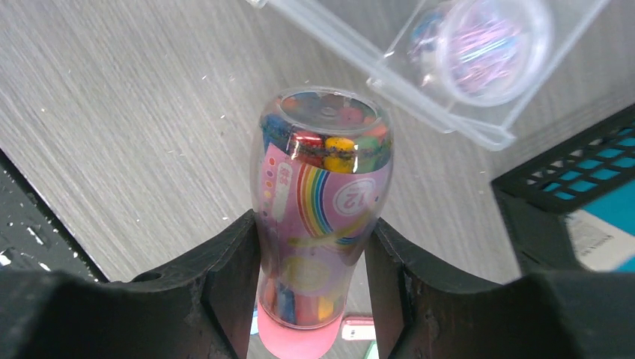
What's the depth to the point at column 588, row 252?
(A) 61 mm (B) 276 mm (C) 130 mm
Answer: (B)
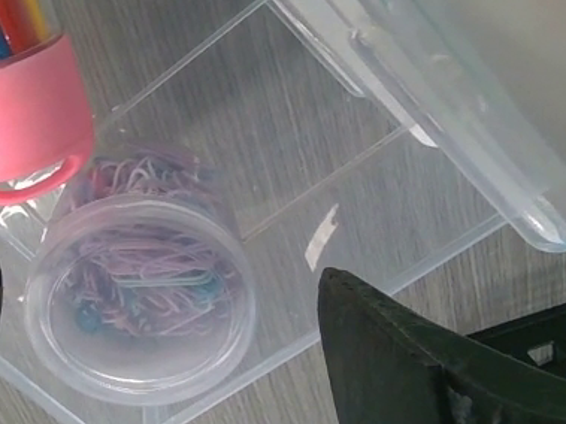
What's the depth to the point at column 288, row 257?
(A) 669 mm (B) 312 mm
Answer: (B)
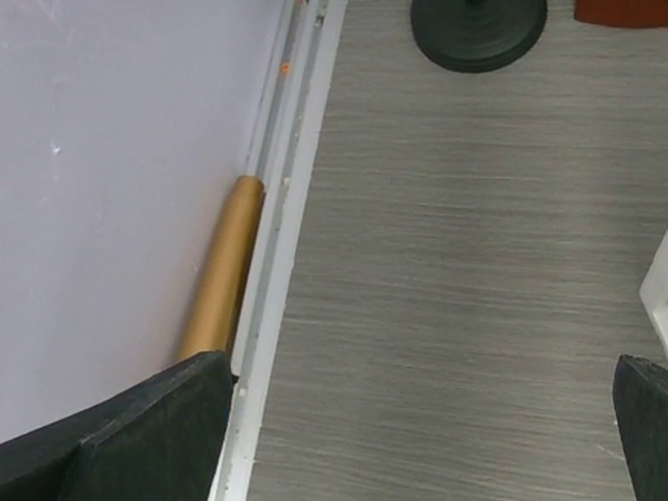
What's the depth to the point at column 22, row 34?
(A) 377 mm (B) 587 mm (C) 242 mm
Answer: (A)
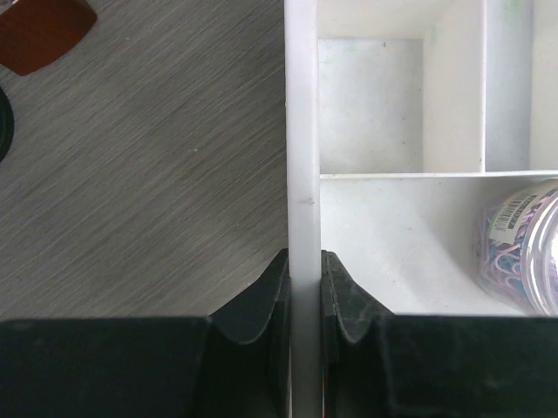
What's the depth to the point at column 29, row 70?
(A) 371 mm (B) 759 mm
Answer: (A)
